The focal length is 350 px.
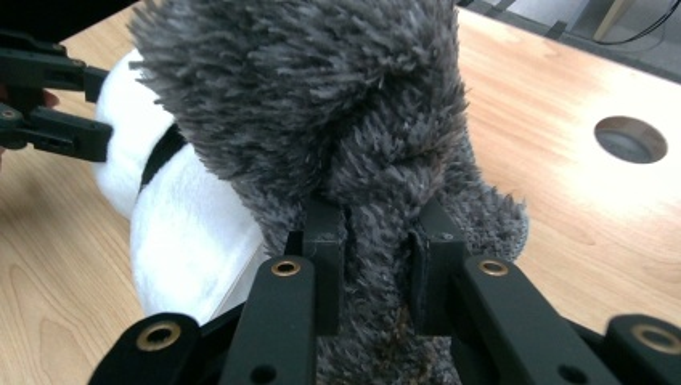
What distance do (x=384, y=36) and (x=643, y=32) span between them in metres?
1.69

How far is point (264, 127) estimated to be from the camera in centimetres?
8.2

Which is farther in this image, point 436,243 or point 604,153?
point 604,153

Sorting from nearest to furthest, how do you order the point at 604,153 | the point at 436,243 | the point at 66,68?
the point at 436,243, the point at 66,68, the point at 604,153

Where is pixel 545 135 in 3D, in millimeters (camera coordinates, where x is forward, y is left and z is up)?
(281, -167, 46)

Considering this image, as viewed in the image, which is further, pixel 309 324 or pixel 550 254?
pixel 550 254

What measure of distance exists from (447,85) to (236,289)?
0.297 feet

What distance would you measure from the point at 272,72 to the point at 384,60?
0.078 feet

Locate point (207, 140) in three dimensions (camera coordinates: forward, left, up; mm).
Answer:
(85, 32, 13)

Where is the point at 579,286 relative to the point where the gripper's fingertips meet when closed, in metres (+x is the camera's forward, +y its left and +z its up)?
(0.104, -0.140, -0.052)

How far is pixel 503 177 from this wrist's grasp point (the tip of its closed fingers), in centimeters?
19.1

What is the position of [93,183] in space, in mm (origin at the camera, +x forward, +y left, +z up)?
(295, 209, 7)

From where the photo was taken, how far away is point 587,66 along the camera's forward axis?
1.050 feet

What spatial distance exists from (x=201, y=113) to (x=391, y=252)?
0.181 feet

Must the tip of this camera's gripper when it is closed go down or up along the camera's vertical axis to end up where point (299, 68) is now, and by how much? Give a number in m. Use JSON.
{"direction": "up", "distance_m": 0.032}

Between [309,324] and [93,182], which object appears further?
[93,182]

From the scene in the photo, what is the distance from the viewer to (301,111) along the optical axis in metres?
0.08

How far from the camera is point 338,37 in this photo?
7.0 centimetres

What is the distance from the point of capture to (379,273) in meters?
0.08

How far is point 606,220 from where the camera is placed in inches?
9.36

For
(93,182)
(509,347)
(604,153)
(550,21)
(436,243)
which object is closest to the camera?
(509,347)

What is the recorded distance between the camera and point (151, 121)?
18.5 cm

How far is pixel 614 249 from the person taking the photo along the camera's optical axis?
0.743 ft

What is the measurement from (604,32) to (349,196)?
64.36 inches

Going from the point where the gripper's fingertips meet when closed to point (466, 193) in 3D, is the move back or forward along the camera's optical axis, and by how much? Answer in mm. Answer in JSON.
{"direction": "forward", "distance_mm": 21}

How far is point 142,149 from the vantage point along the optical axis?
18.5 cm

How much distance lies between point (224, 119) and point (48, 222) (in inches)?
11.31
